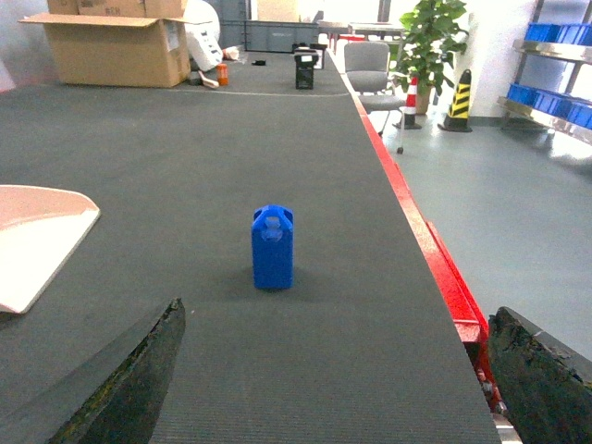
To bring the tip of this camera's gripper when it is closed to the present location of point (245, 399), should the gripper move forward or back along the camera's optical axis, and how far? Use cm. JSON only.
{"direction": "forward", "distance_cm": 21.1}

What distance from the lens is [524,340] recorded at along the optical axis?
84 mm

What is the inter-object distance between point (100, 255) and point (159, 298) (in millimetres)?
130

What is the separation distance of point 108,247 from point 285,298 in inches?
10.23

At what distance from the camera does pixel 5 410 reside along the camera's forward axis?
0.297 metres

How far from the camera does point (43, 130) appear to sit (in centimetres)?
95.2

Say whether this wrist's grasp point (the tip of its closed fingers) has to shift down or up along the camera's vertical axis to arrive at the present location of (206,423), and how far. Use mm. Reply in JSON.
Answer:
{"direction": "down", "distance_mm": 135}

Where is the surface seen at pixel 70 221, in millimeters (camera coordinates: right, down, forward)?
(-345, -8, 542)

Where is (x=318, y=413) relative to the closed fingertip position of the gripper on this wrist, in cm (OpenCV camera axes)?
(0.2, 13.1, 20.3)

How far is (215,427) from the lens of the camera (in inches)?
11.45

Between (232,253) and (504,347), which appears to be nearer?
(504,347)

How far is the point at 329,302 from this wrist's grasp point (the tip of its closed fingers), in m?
0.323

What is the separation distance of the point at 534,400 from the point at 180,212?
57.5cm

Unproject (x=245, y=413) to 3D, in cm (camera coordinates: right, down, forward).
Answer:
(-4.9, 15.4, 30.1)

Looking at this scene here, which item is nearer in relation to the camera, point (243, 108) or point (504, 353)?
point (504, 353)

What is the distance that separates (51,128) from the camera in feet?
3.182

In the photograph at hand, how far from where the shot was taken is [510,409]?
0.087 meters

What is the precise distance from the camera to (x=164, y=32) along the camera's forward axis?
1.380 m

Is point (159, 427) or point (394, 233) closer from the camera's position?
point (159, 427)

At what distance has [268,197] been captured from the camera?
0.661 meters

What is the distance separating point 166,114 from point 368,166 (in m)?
0.681

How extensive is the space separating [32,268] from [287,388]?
0.352 m

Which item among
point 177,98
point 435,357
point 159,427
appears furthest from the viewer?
point 177,98

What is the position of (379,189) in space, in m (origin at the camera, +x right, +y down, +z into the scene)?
(0.143, -0.072, 0.706)

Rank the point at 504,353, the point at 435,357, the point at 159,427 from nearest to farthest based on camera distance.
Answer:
the point at 504,353 → the point at 159,427 → the point at 435,357

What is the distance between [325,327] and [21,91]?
1.541 metres

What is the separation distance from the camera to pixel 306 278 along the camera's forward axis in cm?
45.3
